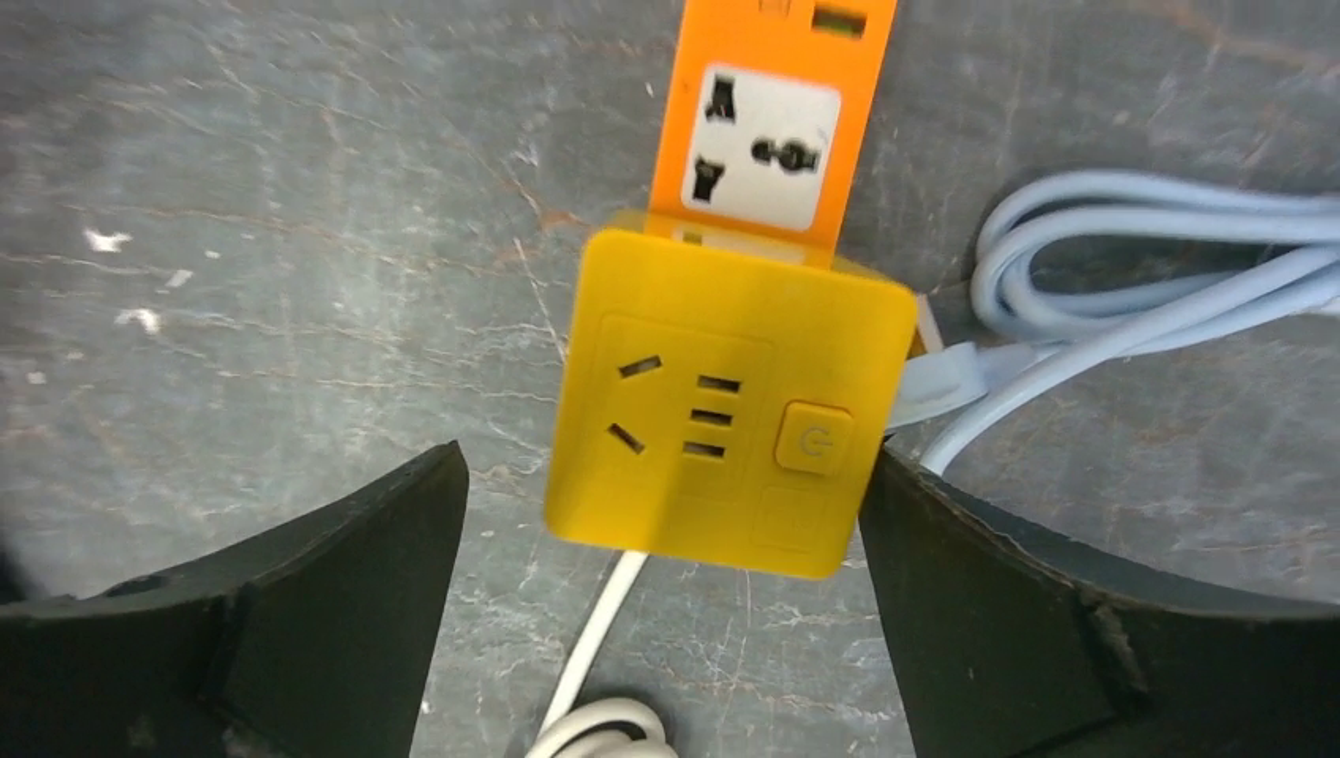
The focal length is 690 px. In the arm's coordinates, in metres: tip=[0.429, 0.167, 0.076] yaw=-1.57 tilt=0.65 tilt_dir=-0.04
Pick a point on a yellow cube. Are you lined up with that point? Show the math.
Yellow cube: at (718, 428)
Spot straight below the gripper: (659, 457)
Error right in the image: about 0.010 m
Error up in the image: about 0.014 m
Image right, in the arm's axes = (cos(yaw), sin(yaw)) = (cos(-1.57), sin(-1.57)) = (0.001, -1.000)
Image up, in the arm's axes = (-sin(yaw), cos(yaw)) = (1.000, 0.001)
Move = error right * image right + error up * image up = 0.010 * (0.001, -1.000) + 0.014 * (1.000, 0.001) = (0.014, -0.010) m
Goal = tip + move = (0.429, 0.167) + (0.014, -0.010) = (0.443, 0.157) m
Distance to move = sqrt(0.014^2 + (-0.010)^2) = 0.017 m
Lined up (within 0.02 m)? 0.017 < 0.02, so yes
